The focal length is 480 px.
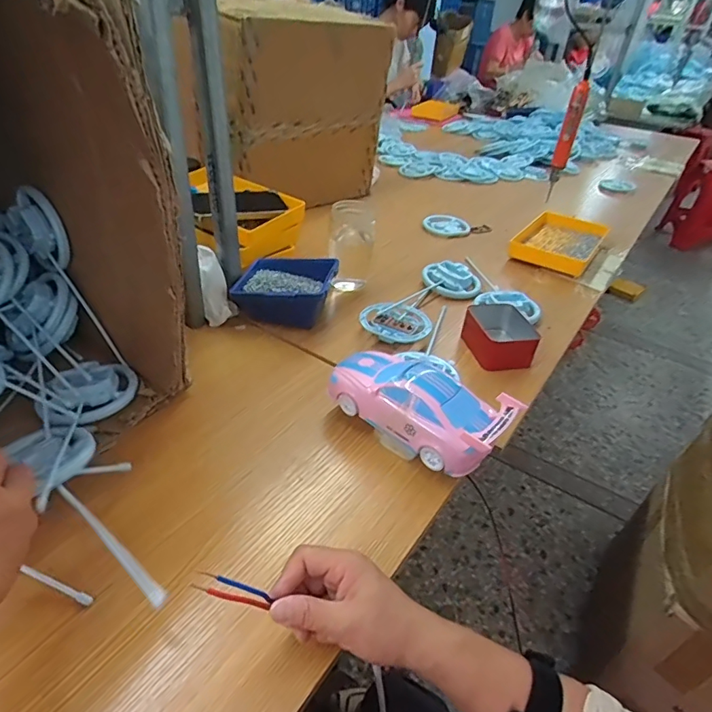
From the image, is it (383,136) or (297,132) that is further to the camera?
(383,136)

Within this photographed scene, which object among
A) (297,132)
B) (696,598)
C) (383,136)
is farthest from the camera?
(383,136)

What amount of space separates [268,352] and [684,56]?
1.11 m

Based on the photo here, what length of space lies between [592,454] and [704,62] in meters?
1.07

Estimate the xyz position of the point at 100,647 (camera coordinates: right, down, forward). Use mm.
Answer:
(-194, 221, 362)

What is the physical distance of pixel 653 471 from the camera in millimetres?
1478

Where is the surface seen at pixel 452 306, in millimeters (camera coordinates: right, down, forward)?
(158, -80, 781)

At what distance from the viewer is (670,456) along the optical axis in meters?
1.53

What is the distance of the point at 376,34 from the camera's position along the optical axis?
870 mm

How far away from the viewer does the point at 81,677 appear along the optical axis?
0.35 meters

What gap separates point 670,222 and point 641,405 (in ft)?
2.77

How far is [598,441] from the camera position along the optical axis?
1567 mm

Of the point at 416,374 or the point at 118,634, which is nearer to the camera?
the point at 118,634

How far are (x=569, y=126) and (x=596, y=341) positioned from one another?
1207 mm

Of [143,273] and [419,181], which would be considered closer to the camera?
[143,273]

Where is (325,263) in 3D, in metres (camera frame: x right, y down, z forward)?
(-0.046, -0.140, 0.725)

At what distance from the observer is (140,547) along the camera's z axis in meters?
0.43

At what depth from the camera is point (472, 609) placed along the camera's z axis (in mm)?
1153

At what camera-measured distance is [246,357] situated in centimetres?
65.3

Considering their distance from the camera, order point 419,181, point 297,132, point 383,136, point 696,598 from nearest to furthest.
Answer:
point 696,598 < point 297,132 < point 419,181 < point 383,136

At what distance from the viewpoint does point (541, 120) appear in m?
1.32

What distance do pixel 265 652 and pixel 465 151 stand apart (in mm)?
1490

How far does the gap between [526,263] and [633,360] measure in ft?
3.90
